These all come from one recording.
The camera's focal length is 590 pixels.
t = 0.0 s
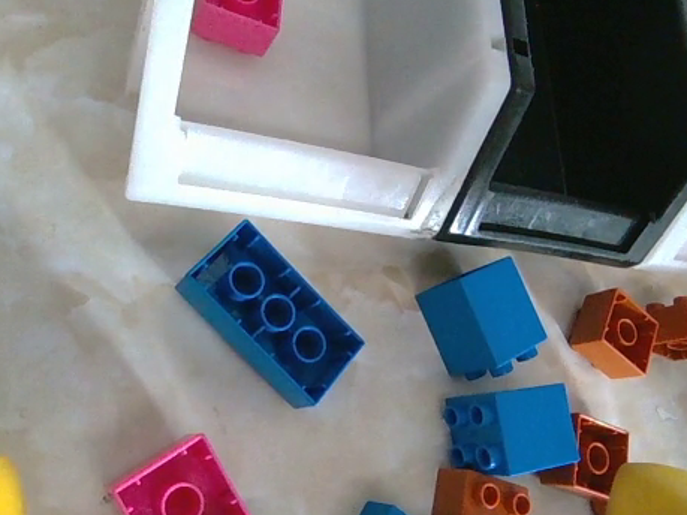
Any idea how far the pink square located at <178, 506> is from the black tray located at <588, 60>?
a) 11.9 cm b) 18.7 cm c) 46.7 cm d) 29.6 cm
d
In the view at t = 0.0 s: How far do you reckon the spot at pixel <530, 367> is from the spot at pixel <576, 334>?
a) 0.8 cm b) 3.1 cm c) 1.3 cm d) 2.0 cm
b
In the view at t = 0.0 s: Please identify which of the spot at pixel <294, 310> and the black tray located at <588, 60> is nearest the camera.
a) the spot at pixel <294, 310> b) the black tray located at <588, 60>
a
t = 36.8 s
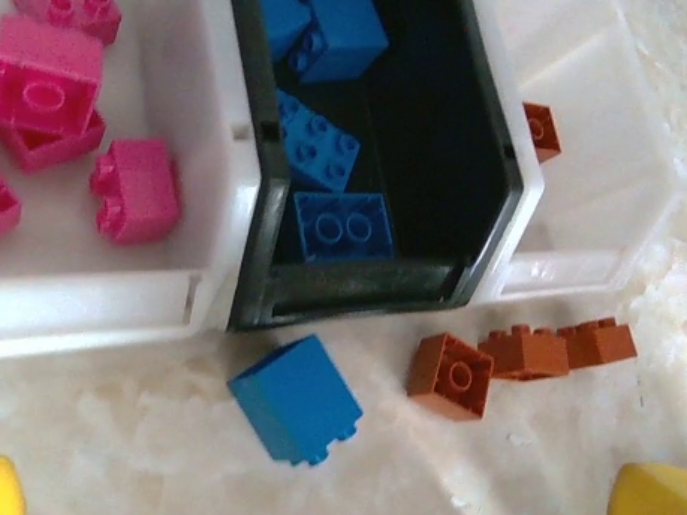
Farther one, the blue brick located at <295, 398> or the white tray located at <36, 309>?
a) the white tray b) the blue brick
b
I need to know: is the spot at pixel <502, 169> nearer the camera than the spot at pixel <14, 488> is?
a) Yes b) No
b
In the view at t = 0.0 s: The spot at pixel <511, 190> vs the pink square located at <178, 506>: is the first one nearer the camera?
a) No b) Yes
a
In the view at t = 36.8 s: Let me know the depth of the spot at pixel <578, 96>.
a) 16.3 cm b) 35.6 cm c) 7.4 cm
b
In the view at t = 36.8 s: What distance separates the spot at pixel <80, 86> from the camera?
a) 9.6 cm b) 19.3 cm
b
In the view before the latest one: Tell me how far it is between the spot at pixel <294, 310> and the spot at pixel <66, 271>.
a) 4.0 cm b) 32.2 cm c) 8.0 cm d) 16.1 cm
c
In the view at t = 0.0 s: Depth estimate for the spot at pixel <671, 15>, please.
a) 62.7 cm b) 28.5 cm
b
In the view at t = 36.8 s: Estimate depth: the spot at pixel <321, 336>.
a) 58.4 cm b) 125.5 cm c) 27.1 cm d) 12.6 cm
c
